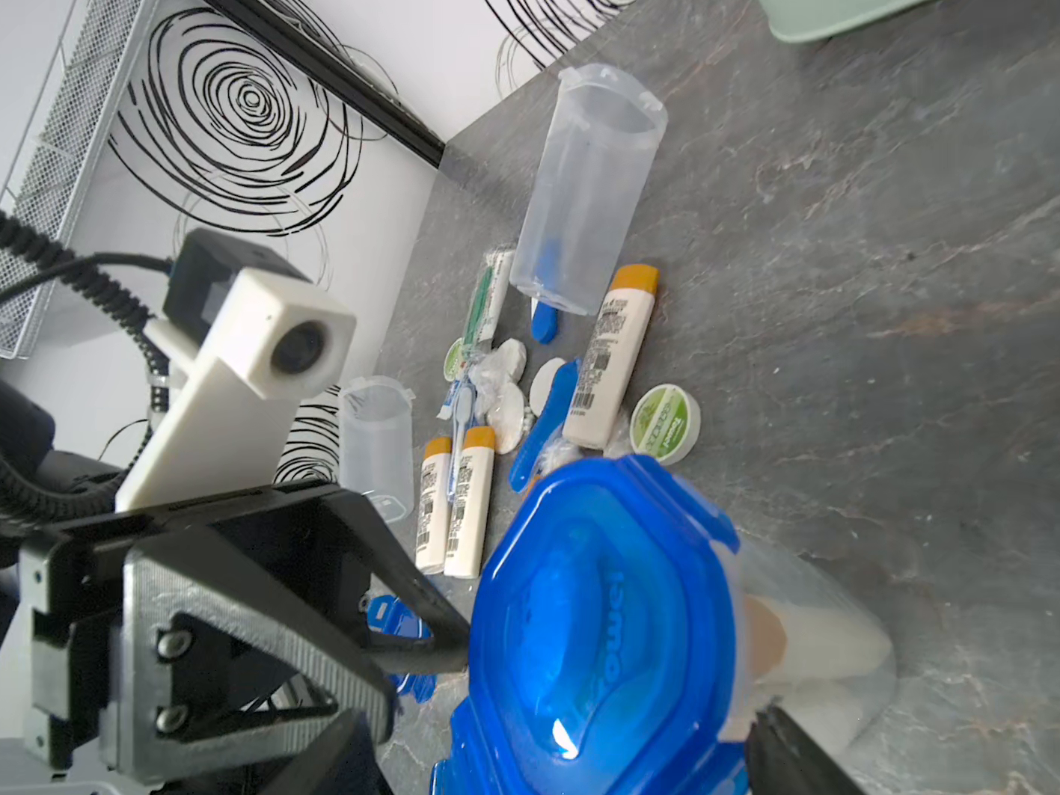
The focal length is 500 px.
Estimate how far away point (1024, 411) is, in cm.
18.7
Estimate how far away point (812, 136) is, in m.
0.29
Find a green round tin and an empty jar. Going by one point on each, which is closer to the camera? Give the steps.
Green round tin: at (666, 422), depth ≈ 29.9 cm
Empty jar: at (585, 187), depth ≈ 35.7 cm
Compare the depths: 29.9 < 35.7
Closer to the camera: green round tin
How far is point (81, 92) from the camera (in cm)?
55.8
